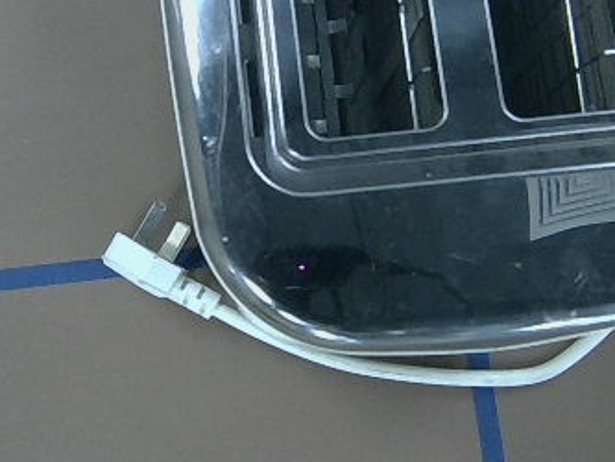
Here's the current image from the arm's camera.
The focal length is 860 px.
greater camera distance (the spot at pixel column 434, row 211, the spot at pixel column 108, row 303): the spot at pixel column 108, row 303
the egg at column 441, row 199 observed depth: not in view
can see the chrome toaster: Y
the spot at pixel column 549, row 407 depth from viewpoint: 40 cm
